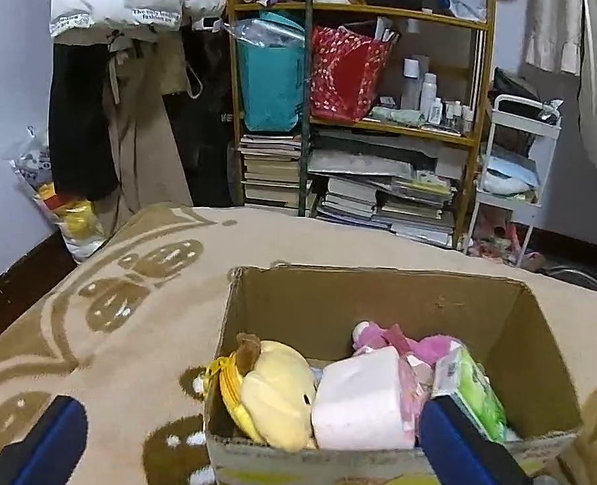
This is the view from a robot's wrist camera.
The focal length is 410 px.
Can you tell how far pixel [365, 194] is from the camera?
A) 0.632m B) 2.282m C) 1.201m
C
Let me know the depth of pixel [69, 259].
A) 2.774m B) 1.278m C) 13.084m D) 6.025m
B
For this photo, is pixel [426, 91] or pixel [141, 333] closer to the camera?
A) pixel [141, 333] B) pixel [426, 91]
A
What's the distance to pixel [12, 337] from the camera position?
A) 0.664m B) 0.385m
B
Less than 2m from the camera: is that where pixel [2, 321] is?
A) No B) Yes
B
